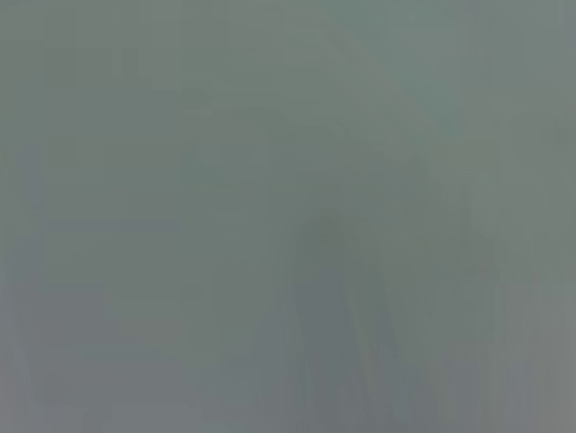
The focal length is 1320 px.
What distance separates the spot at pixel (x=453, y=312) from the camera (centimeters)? The camera sees the spot at pixel (x=453, y=312) at a depth of 20.1 centimeters.
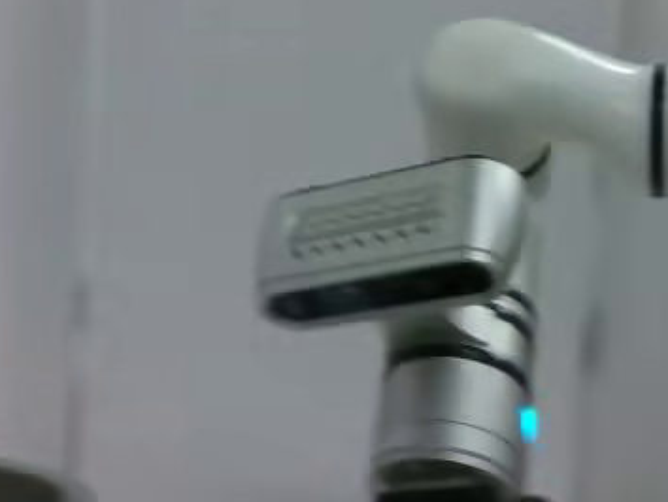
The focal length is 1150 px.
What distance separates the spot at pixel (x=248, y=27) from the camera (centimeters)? The camera sees the spot at pixel (x=248, y=27) at a depth of 87.7 centimeters.
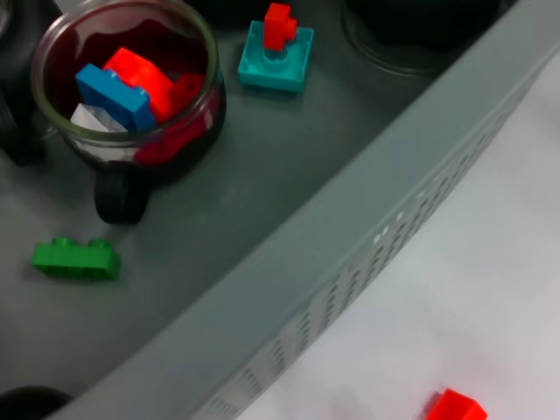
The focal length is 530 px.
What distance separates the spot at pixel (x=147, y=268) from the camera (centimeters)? The camera sees the spot at pixel (x=147, y=268) at a depth of 23.4 centimeters.
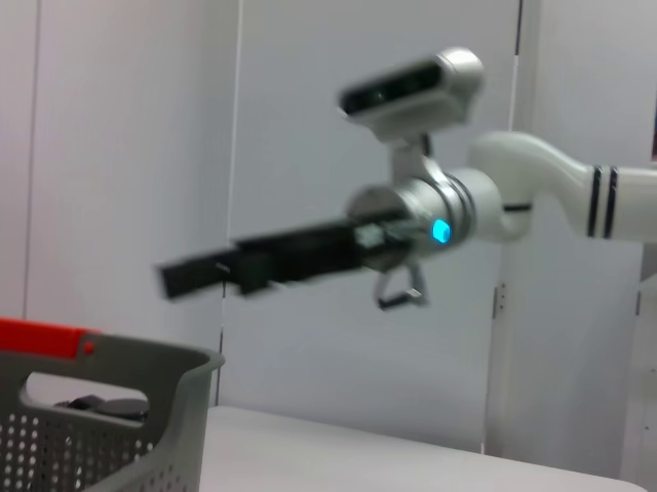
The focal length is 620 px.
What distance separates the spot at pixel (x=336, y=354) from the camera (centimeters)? The camera sees the spot at pixel (x=336, y=354) at a depth of 91.6 centimeters.
